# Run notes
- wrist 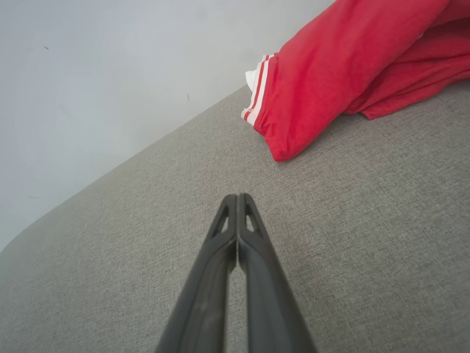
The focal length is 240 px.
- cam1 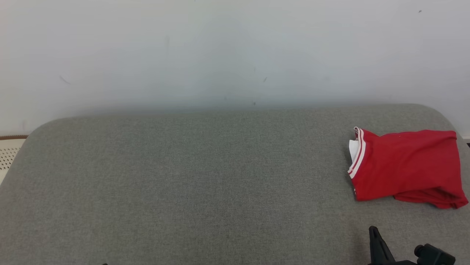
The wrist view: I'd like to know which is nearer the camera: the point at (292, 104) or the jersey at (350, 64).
jersey at (350, 64)

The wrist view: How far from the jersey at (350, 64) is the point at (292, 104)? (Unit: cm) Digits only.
4.9

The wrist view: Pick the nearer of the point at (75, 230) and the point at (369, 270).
point at (369, 270)

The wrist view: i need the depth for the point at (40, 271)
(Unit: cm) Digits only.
30.5

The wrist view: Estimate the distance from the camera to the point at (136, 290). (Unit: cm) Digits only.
20.0

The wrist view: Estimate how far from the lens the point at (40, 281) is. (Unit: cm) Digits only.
29.0

